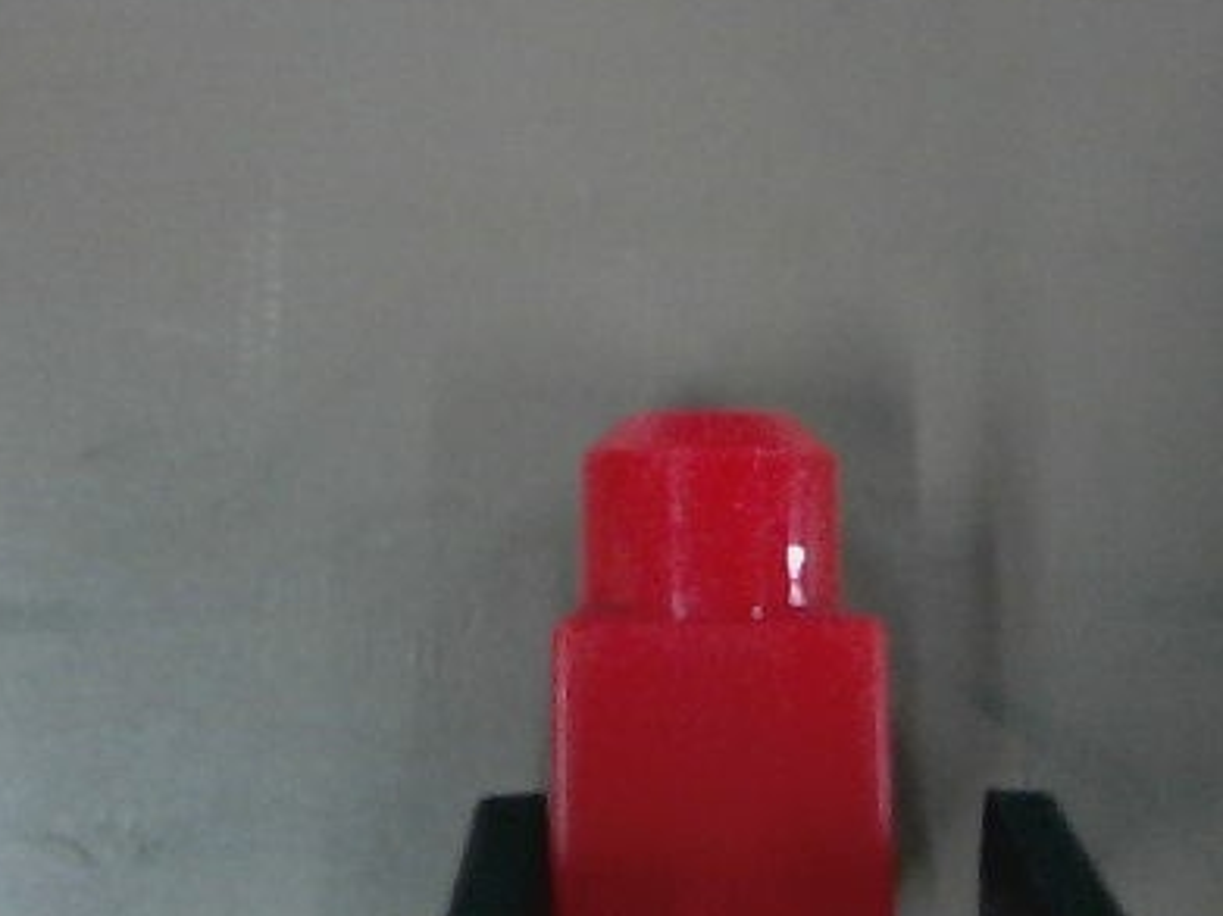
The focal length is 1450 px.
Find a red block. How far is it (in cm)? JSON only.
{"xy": [724, 789], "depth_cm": 13.6}
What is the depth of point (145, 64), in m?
0.171
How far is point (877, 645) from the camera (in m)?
0.138
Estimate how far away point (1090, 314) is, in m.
0.171
